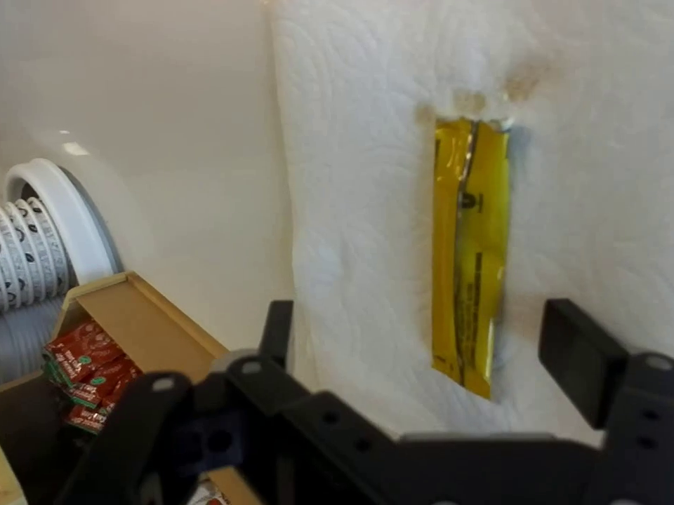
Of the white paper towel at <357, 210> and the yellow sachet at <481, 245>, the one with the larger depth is the white paper towel.
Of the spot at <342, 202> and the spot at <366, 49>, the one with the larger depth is the spot at <342, 202>.
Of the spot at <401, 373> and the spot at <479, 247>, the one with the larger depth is the spot at <401, 373>.
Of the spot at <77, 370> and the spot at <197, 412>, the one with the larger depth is the spot at <77, 370>.
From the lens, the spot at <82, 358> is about 34 centimetres away.
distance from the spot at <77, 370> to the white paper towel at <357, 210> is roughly 24 centimetres
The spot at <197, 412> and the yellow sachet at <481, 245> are 10 centimetres apart.
